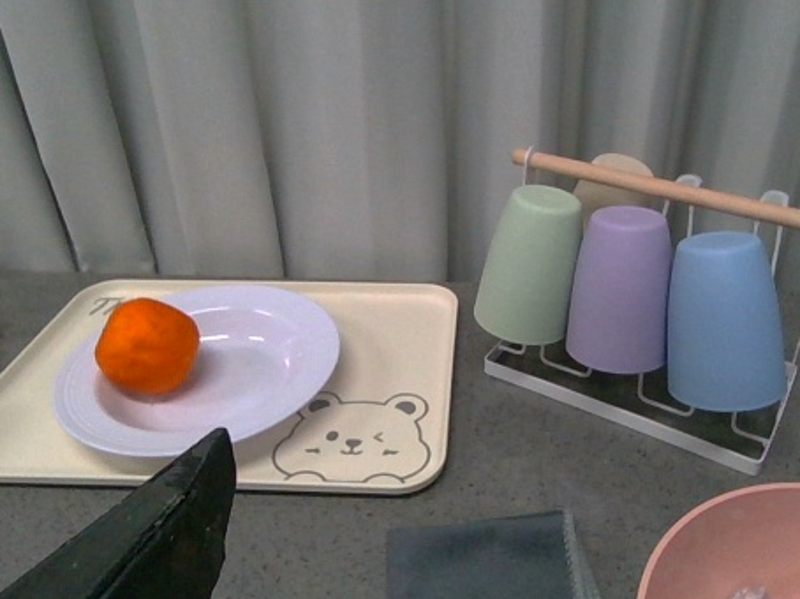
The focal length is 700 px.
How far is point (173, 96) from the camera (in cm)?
64.1
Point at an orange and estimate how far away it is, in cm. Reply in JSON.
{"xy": [147, 346], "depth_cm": 53.6}
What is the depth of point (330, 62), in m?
0.625
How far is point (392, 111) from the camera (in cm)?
64.8
